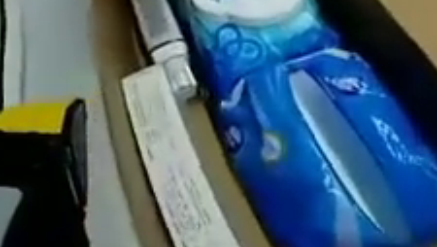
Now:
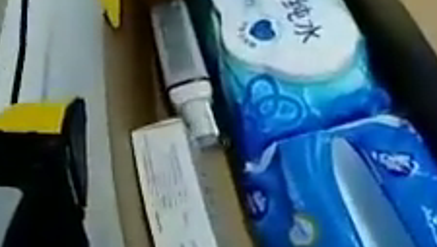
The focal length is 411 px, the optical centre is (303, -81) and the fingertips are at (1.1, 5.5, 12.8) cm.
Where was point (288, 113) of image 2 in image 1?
[251, 53]
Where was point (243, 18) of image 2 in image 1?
out of view
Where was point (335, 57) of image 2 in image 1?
[286, 2]
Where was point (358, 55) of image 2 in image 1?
[306, 0]
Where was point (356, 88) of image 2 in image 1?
[307, 28]
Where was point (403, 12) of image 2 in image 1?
out of view
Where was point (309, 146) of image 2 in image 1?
[270, 74]
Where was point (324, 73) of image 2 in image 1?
[277, 16]
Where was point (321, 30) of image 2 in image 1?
out of view
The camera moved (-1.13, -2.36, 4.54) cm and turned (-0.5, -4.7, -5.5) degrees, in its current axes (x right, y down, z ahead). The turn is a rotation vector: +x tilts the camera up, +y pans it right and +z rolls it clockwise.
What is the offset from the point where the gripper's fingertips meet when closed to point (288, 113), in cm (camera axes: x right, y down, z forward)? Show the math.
In image 1: (251, 53)
Lens distortion: too large to triangulate
Depth by eye ≈ 19.5 cm
Right of the camera ≈ -0.8 cm
Down from the camera ≈ 10.0 cm
Offset = (right, down, depth) - fingertips = (-0.8, 10.0, 19.5) - (1.1, 5.5, 12.8) = (-1.9, 4.5, 6.7) cm
Would closing now pinch that exact spot? no
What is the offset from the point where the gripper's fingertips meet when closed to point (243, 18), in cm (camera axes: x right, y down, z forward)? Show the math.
In image 1: out of view, so can't triangulate
Depth by eye ≈ 23.1 cm
Right of the camera = (x - centre x) · depth / focal length = (243 - 303) · 23.1 / 411 = -3.4 cm
Down from the camera = (y - centre y) · depth / focal length = (18 - (-81)) · 23.1 / 411 = 5.6 cm
Offset = (right, down, depth) - fingertips = (-3.4, 5.6, 23.1) - (1.1, 5.5, 12.8) = (-4.5, 0.1, 10.3) cm
Would closing now pinch that exact spot? no
